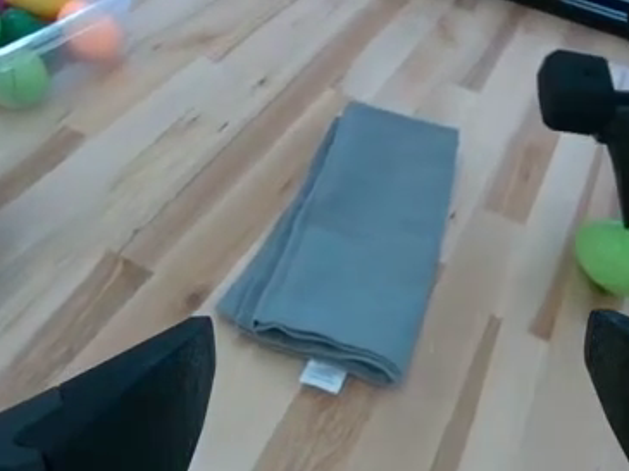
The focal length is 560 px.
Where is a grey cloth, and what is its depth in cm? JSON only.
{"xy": [328, 297], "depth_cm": 36.5}
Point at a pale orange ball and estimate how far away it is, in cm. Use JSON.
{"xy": [93, 42], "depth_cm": 50.7}
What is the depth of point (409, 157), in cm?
45.9
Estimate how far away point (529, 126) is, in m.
0.54
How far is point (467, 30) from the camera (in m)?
0.65
